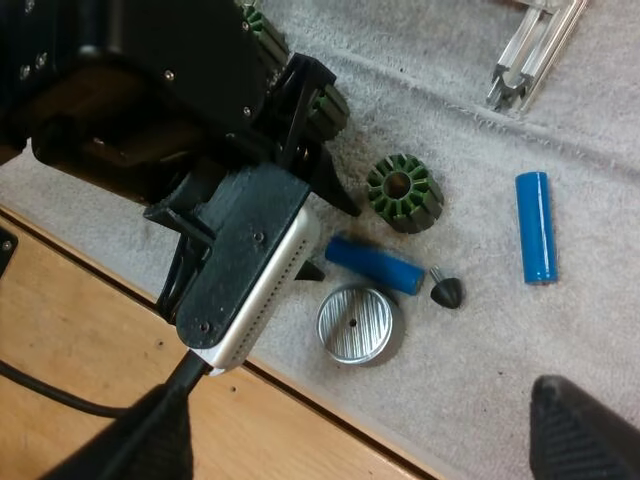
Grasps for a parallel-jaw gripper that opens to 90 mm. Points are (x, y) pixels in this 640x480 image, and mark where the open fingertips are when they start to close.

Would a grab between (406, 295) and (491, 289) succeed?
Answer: No

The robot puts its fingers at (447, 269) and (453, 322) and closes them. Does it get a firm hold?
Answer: Yes

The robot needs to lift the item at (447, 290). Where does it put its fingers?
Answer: [[430, 320], [468, 265]]

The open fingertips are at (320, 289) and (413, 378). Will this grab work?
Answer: No

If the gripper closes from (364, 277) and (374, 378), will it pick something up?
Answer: Yes

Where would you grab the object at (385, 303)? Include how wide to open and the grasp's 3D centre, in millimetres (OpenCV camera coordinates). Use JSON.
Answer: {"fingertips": [[350, 381], [378, 272]], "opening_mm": 71, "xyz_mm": [24, 49, 385]}

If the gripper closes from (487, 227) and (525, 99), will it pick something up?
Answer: No

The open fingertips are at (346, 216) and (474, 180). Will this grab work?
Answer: No

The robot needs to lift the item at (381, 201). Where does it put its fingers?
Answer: [[399, 264], [416, 136]]

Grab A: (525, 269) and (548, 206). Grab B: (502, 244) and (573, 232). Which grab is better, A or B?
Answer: B

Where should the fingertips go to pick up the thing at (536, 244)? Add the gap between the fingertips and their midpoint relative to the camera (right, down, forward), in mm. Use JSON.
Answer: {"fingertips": [[502, 234], [573, 226]], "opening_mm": 39, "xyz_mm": [124, -12, 362]}

